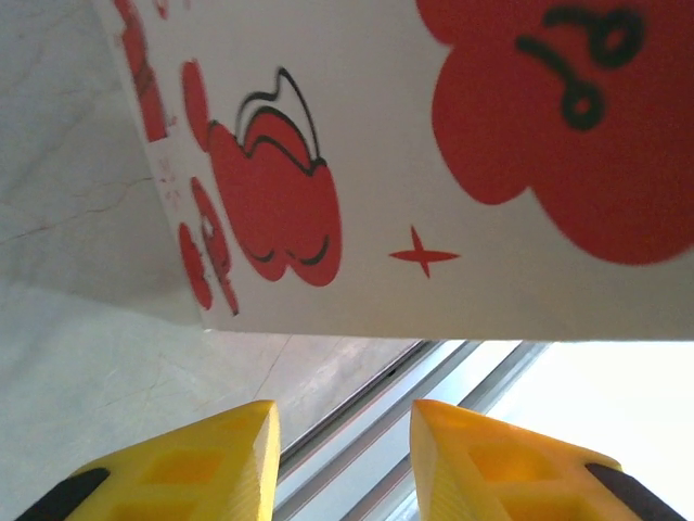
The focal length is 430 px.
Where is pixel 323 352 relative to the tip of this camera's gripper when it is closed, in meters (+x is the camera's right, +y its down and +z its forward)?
(-0.010, 0.015, 0.145)

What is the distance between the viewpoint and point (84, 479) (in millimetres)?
61

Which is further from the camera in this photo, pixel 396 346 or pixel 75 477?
pixel 396 346

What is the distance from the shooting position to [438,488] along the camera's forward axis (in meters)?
0.069

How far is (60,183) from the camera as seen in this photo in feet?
0.626

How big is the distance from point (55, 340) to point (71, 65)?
0.128m

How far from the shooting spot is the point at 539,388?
1.019 feet

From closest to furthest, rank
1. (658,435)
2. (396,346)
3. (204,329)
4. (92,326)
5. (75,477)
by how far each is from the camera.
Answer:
(75,477) → (92,326) → (204,329) → (396,346) → (658,435)

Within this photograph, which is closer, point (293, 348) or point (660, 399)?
point (293, 348)

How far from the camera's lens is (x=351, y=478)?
23.5 centimetres

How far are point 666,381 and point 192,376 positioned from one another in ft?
1.404

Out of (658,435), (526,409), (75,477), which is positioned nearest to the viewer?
(75,477)

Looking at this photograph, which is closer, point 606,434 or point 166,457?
point 166,457

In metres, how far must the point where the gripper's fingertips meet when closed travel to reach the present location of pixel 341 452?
0.159

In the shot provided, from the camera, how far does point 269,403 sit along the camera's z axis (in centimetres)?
8.6

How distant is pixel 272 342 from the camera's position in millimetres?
226

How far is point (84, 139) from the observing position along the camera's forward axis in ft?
0.648

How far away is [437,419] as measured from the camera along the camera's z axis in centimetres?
7.8

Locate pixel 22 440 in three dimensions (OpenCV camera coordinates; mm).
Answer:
(-130, 73, 172)

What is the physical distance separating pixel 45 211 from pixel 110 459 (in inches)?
6.40

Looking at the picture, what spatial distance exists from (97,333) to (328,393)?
0.391 feet

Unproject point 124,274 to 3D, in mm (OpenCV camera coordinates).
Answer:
(-101, 6, 198)

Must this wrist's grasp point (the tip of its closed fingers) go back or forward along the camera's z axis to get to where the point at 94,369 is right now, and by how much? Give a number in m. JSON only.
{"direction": "forward", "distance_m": 0.094}

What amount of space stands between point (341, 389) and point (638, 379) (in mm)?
300

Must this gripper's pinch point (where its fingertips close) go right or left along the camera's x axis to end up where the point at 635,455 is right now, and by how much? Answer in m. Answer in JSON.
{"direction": "right", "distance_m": 0.249}

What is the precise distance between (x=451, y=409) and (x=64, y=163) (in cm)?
19.8

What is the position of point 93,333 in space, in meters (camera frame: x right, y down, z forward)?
(-0.110, 0.032, 0.189)
